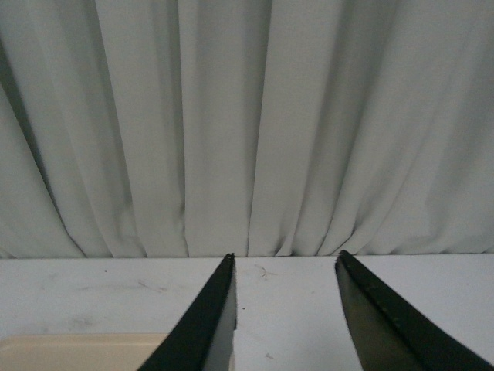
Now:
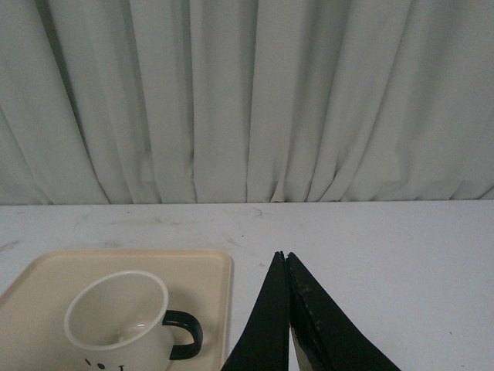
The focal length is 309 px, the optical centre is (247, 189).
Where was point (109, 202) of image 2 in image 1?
[85, 255]
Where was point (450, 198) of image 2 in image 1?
[484, 251]
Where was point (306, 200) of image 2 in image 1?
[316, 255]
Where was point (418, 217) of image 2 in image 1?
[451, 279]
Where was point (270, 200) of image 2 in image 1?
[275, 254]
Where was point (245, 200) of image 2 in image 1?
[246, 255]
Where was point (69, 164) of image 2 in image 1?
[32, 217]
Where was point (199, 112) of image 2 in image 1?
[191, 162]
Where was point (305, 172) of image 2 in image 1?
[318, 227]
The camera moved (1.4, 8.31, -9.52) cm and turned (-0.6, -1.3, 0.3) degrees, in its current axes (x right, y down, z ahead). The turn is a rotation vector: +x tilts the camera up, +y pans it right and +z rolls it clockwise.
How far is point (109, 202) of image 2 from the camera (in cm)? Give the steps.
Match in image 1: (85, 255)
Lens distortion: small
Without the rotation = (85, 255) rotated by (0.6, 1.3, -0.3) degrees = (95, 252)
Shift in y = 252 − 202 = 50 px
Pixels from centre = 252 − 189 = 63 px
Depth = (focal length × move down − pixels from centre × move ahead) / shift = (309 × 8.31 − 63 × (-9.52)) / 50 = (2567.79 − (-599.76)) / 50 = 3167.55 / 50 = 63.4 cm
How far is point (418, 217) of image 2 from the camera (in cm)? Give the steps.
Match in image 1: (451, 279)
Lens distortion: small
Without the rotation = (451, 279) rotated by (0.6, 1.3, -0.3) degrees = (461, 276)
Shift in y = 276 − 217 = 59 px
Pixels from centre = 276 − 189 = 87 px
Depth = (focal length × move down − pixels from centre × move ahead) / shift = (309 × 8.31 − 87 × (-9.52)) / 59 = (2567.79 − (-828.24)) / 59 = 3396.03 / 59 = 57.6 cm
